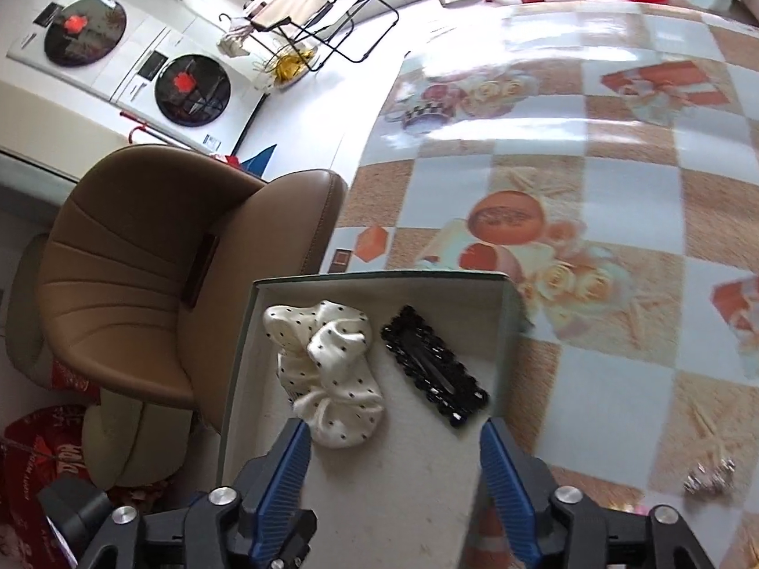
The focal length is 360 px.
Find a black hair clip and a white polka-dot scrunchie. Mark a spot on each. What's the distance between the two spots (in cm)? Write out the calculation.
Black hair clip: at (414, 344), depth ≈ 21.6 cm
White polka-dot scrunchie: at (324, 341), depth ≈ 21.3 cm
Gap across the image ≈ 5.5 cm
Depth gap = 21.6 - 21.3 = 0.3 cm
Straight-line distance = √(gap across the image² + depth gap²) = √(5.5² + 0.3²) = 5.5 cm
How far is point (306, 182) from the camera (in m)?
0.555
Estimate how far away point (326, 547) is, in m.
0.223
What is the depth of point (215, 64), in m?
1.470
